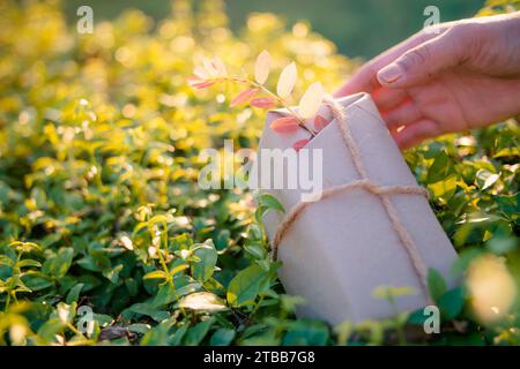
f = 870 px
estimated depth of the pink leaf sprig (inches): 27.8
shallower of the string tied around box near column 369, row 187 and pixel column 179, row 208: string tied around box near column 369, row 187
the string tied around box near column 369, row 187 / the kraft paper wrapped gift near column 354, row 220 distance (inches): 1.1
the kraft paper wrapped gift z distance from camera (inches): 25.1
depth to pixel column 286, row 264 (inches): 26.8
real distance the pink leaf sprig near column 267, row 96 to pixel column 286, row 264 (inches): 5.4
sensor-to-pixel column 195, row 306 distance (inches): 25.9
